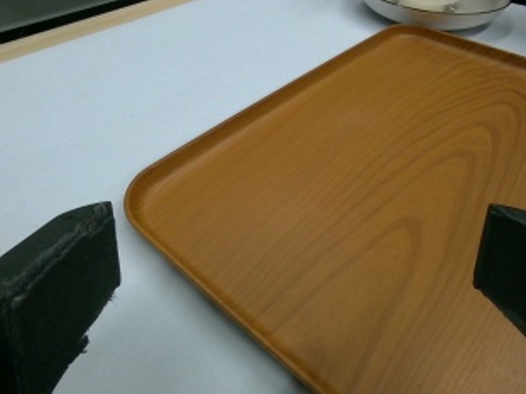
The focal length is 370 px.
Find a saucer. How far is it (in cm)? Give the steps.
Position in the image: (465, 14)
Opposite edges: (372, 9), (503, 9)
Apparent span = 503 - 372 = 131 px
Physical span: about 13.9 cm
Depth = focal length * physical span / apparent span = 370 * 13.9 / 131 = 39.3 cm
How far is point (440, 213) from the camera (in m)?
0.225
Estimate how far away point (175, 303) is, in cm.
18.4
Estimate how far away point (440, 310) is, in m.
0.182
